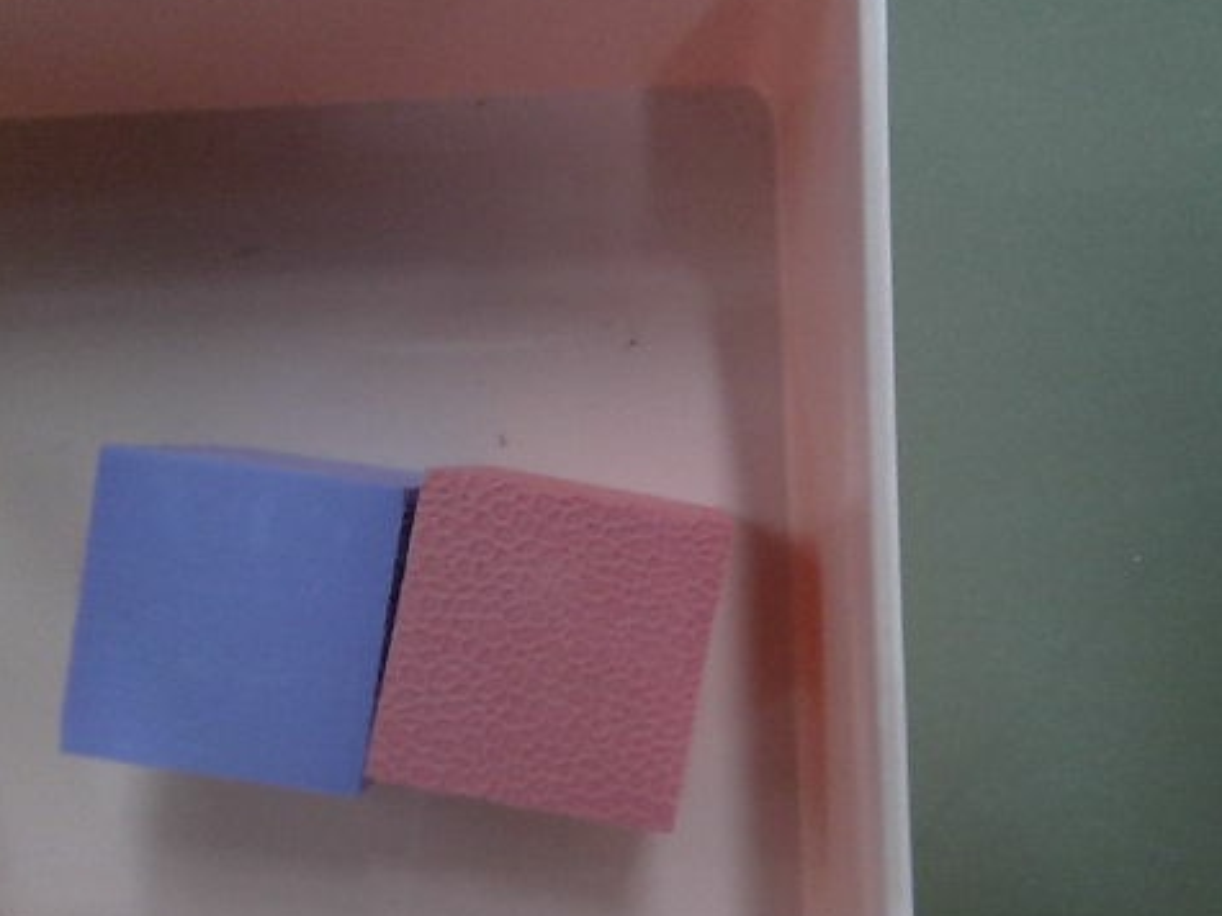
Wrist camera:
open gripper how much for the cube located at (232,629)? No need to be exact. Answer in a sentence. I'd put it at 6 cm.
please estimate depth for the cube located at (232,629)
No need to be exact. Tell me briefly. Estimated at 23 cm.
